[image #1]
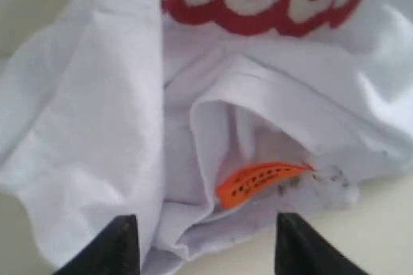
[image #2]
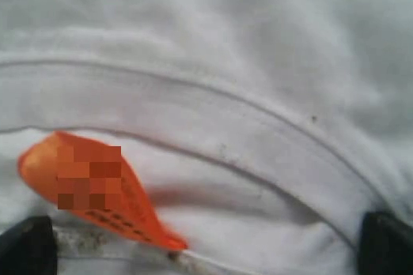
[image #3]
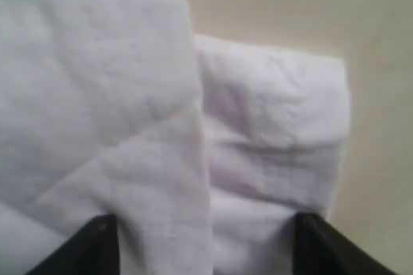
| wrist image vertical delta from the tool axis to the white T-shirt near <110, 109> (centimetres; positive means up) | +4 |
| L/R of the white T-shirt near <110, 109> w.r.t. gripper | left |
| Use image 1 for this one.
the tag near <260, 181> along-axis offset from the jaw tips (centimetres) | 10 |
